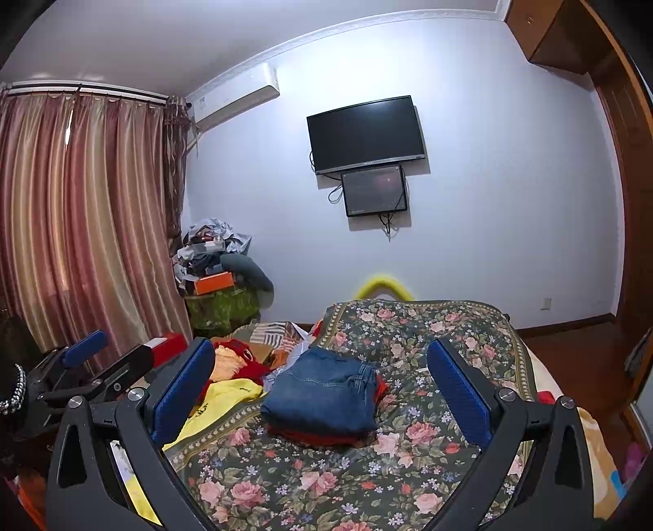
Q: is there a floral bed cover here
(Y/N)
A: Y
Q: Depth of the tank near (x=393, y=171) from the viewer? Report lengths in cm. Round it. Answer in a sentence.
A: I can't tell, because I don't see any tank.
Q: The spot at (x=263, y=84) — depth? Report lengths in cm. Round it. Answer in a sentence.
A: As far as I can tell, the spot at (x=263, y=84) is 143 centimetres from the camera.
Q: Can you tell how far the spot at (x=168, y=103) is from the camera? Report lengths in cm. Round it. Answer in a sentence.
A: The camera depth at the spot at (x=168, y=103) is 159 centimetres.
